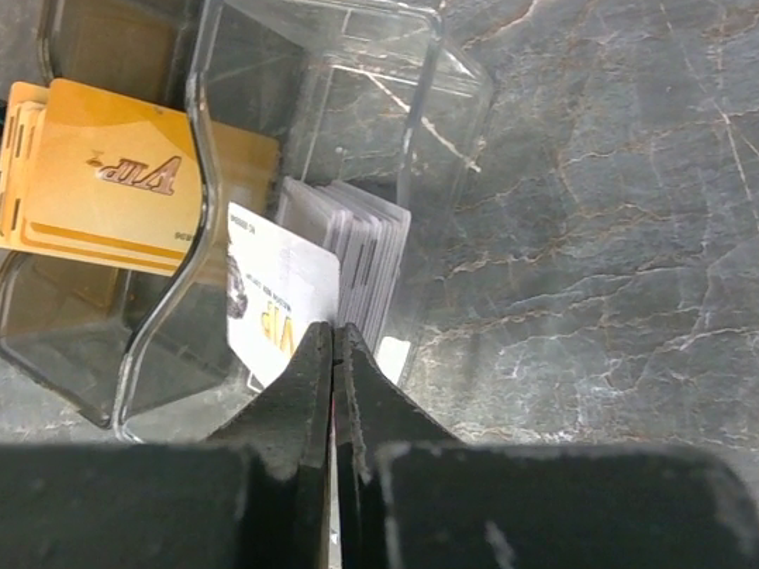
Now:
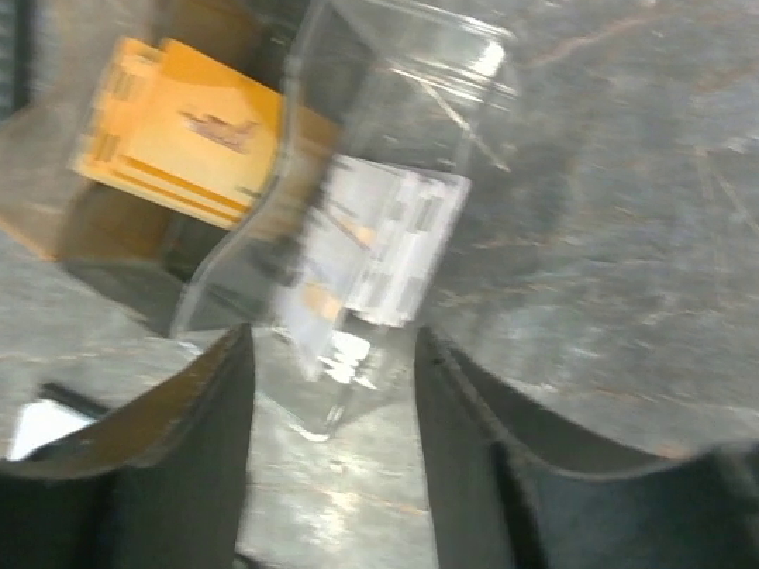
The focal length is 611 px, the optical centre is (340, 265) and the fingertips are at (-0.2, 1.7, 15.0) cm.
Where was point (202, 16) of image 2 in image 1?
[114, 33]
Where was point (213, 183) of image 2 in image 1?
[139, 234]
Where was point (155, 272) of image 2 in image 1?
[115, 330]
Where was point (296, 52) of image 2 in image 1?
[197, 71]
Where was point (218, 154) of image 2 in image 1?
[140, 200]
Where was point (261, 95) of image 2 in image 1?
[178, 123]
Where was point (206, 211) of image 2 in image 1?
[141, 265]
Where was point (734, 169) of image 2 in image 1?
out of view
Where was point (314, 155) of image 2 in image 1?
[255, 182]
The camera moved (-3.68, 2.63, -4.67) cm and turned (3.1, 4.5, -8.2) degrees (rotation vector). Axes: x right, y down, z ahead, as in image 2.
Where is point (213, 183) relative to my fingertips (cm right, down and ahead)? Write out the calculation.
Match in image 1: (139, 234)
Lens distortion: small
With the camera's turn undone = (139, 234) rotated by (-3.1, -4.5, 8.2) degrees = (89, 234)
Disparity in x = 89 − 213 = -124 px
Pixels from centre = 89 − 340 = -251 px
Depth = (focal length × move right − pixels from centre × move ahead) ÷ disparity = (611 × (-3.68) − (-251) × (-4.67)) ÷ (-124) = (-2248.48 − 1172.17) ÷ (-124) = -3420.65 ÷ (-124) = 27.6 cm
Right of the camera = (x − centre x) × depth ÷ focal length = (213 − 340) × 27.6 ÷ 611 = -5.7 cm
Down from the camera = (y − centre y) × depth ÷ focal length = (183 − 265) × 27.6 ÷ 611 = -3.7 cm
Offset = (right, down, depth) − fingertips = (-5.7, -3.7, 27.6) − (-0.2, 1.7, 15.0) = (-5.5, -5.4, 12.6) cm
Between the fingers? no
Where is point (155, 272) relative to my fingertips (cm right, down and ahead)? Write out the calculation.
Match in image 1: (115, 330)
Lens distortion: small
With the camera's turn undone = (115, 330) rotated by (-3.1, -4.5, 8.2) degrees = (48, 329)
Disparity in x = 48 − 155 = -107 px
Pixels from centre = 48 − 340 = -292 px
Depth = (focal length × move right − pixels from centre × move ahead) ÷ disparity = (611 × (-3.68) − (-292) × (-4.67)) ÷ (-107) = (-2248.48 − 1363.64) ÷ (-107) = -3612.12 ÷ (-107) = 33.8 cm
Right of the camera = (x − centre x) × depth ÷ focal length = (155 − 340) × 33.8 ÷ 611 = -10.2 cm
Down from the camera = (y − centre y) × depth ÷ focal length = (272 − 265) × 33.8 ÷ 611 = 0.4 cm
Offset = (right, down, depth) − fingertips = (-10.2, 0.4, 33.8) − (-0.2, 1.7, 15.0) = (-10.0, -1.3, 18.8) cm
Between the fingers? no
